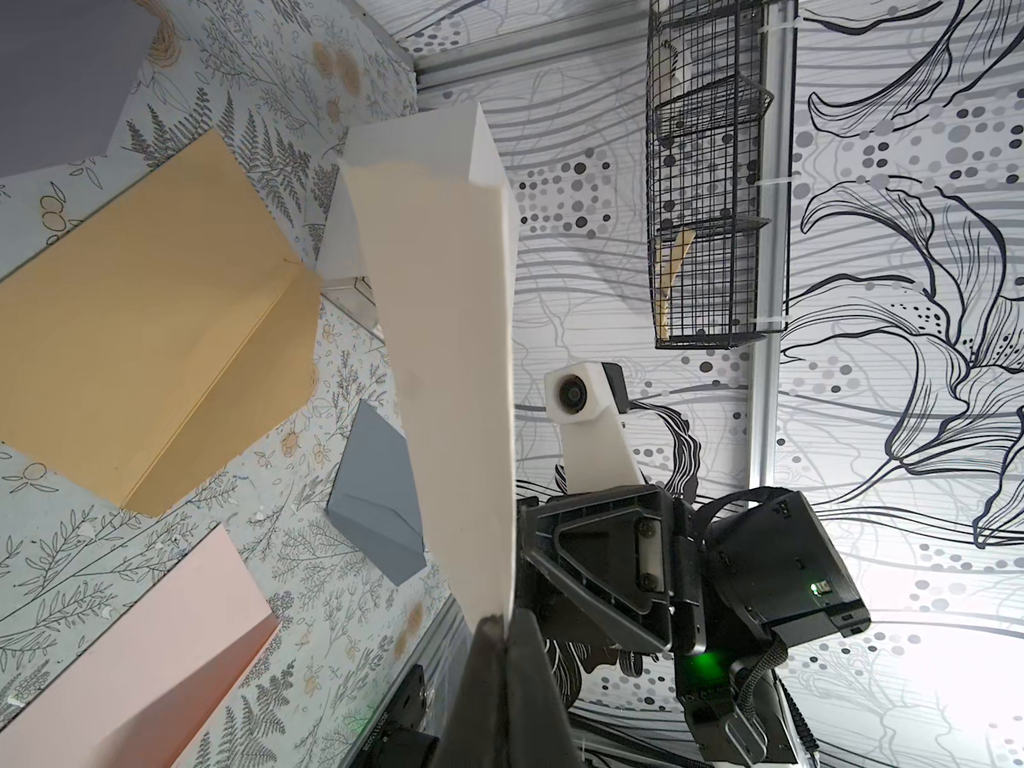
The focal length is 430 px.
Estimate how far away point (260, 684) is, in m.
0.35
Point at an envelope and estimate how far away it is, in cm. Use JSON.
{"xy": [130, 358], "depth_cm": 25.7}
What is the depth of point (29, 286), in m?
0.21
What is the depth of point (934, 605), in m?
0.56
